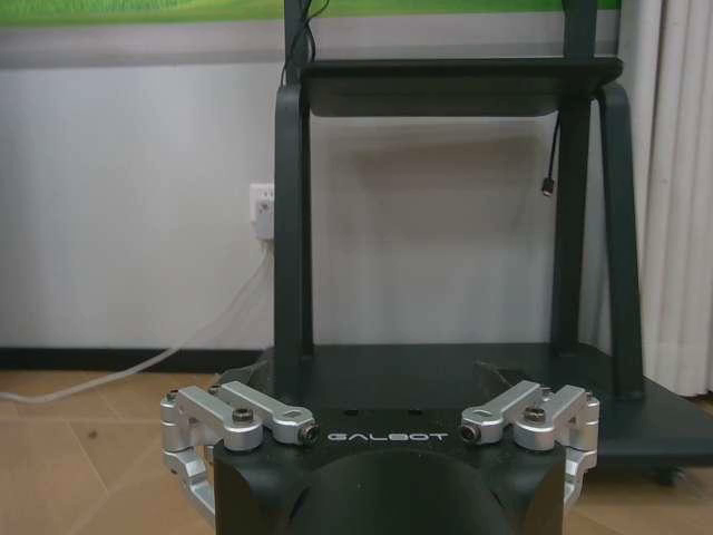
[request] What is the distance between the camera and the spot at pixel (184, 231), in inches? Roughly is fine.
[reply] 39 inches
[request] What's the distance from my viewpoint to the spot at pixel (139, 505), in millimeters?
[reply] 568 millimeters
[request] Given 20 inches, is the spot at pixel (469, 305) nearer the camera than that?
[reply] No
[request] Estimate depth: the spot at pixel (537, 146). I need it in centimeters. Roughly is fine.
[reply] 93 centimeters
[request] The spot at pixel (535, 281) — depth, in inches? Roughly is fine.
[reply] 38 inches
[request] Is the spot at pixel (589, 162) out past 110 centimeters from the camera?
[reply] No
